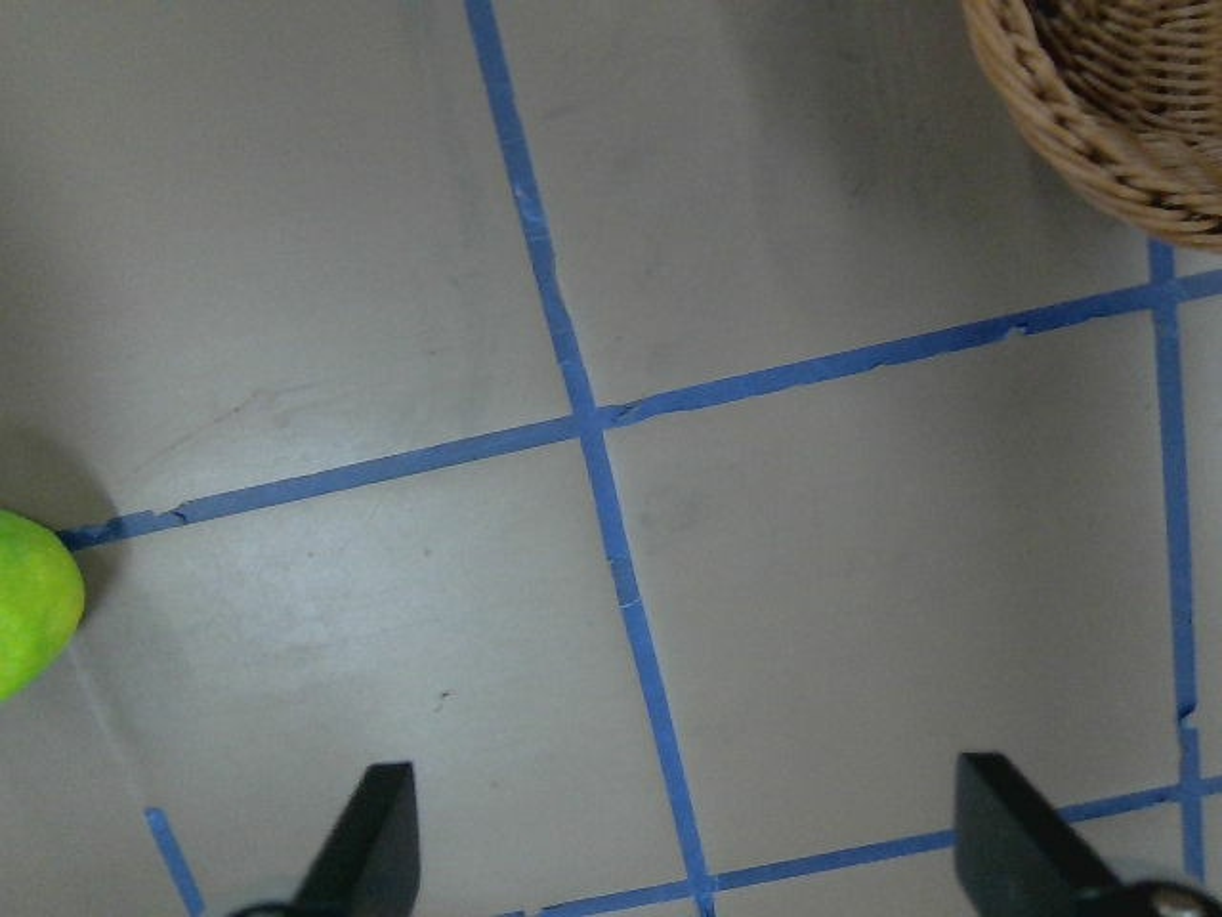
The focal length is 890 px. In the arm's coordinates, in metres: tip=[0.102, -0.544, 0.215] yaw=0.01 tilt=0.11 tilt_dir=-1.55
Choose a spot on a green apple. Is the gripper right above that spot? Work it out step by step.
Green apple: at (41, 574)
Going straight down, the gripper lands at: (646, 489)
Offset right in the image ~ -0.242 m
Offset up in the image ~ -0.022 m
Image right, in the arm's axes = (cos(yaw), sin(yaw)) = (cos(0.01), sin(0.01)) = (1.000, 0.010)
Image up, in the arm's axes = (-sin(yaw), cos(yaw)) = (-0.010, 1.000)
Move = offset right * image right + offset up * image up = -0.242 * (1.000, 0.010) + (-0.022) * (-0.010, 1.000) = (-0.242, -0.024) m
New position = tip + move = (0.102, -0.544) + (-0.242, -0.024) = (-0.140, -0.568) m
Distance to move = sqrt((-0.242)**2 + (-0.024)**2) = 0.243 m
Lined up (within 0.02 m)? 0.243 >= 0.02, so no
